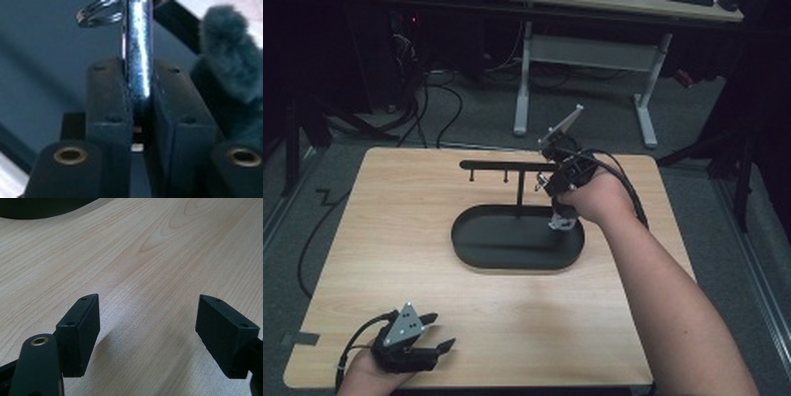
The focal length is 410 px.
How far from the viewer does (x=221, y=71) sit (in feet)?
0.48

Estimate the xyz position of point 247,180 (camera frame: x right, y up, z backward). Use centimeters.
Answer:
(1.9, -1.3, -6.8)

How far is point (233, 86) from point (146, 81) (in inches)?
2.47

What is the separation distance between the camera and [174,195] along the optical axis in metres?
0.08

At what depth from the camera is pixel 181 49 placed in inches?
12.07

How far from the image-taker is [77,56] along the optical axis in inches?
11.75

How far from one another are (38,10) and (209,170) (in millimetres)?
252

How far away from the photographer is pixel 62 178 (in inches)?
2.63

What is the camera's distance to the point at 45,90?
0.965 feet

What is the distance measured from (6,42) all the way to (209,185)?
9.88 inches

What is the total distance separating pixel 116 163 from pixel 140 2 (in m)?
0.04

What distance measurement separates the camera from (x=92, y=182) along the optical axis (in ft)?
0.22

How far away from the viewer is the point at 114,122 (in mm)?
78

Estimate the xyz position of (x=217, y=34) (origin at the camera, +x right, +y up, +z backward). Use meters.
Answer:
(0.026, 0.020, -0.127)

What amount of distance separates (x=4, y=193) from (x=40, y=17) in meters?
0.13

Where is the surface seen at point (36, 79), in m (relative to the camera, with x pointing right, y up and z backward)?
(-0.070, 0.014, -0.294)

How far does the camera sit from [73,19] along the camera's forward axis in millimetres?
301
